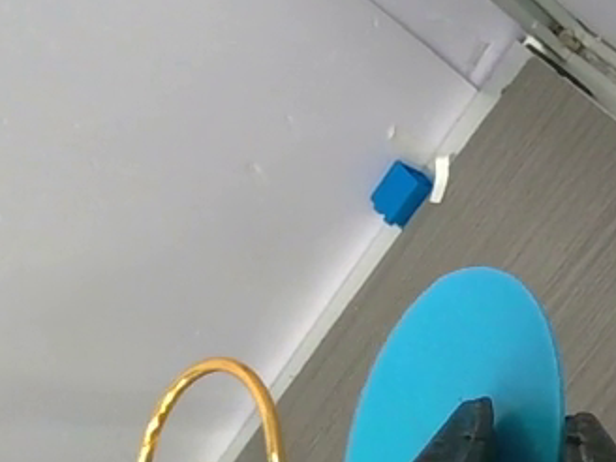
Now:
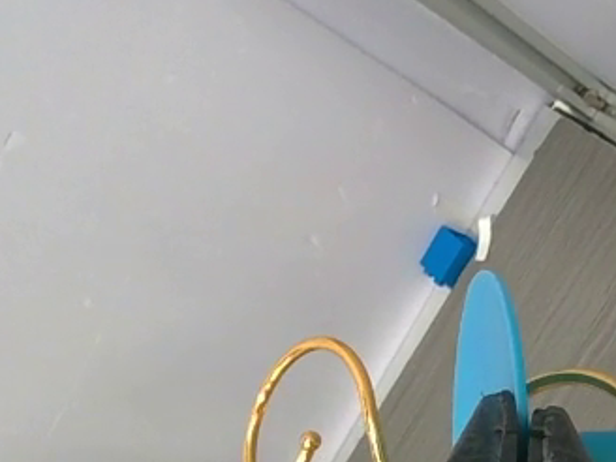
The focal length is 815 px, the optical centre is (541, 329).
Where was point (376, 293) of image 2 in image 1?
[320, 227]
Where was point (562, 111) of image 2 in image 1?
[534, 49]
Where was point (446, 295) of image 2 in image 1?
[395, 236]
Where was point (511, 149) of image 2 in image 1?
[477, 84]
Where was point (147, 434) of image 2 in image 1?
[61, 362]
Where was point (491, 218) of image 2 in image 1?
[449, 158]
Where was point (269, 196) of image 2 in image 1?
[208, 115]
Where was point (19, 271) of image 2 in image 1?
out of view
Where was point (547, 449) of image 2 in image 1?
on the gripper
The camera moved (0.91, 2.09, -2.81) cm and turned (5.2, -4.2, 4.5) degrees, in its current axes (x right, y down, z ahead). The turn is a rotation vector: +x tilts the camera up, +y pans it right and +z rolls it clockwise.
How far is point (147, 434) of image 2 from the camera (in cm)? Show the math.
Same point in image 1: (61, 362)
Lens distortion: small
Without the rotation = (61, 362) rotated by (-5.2, 4.2, -4.5) degrees = (141, 468)
Parallax in y = 468 - 434 = 34 px
Pixels from centre = 468 - 329 = 139 px
Depth = (focal length * move down - pixels from centre * move ahead) / parallax = (815 * 2.09 - 139 * (-2.81)) / 34 = (1703.35 - (-390.59)) / 34 = 2093.94 / 34 = 61.6 cm
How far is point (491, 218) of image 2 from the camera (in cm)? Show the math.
Same point in image 1: (449, 158)
Lens distortion: small
Without the rotation = (449, 158) rotated by (-5.2, 4.2, -4.5) degrees = (500, 240)
Parallax in y = 240 - 218 = 22 px
Pixels from centre = 240 - 329 = -89 px
Depth = (focal length * move down - pixels from centre * move ahead) / parallax = (815 * 2.09 - (-89) * (-2.81)) / 22 = (1703.35 - 250.09) / 22 = 1453.26 / 22 = 66.1 cm
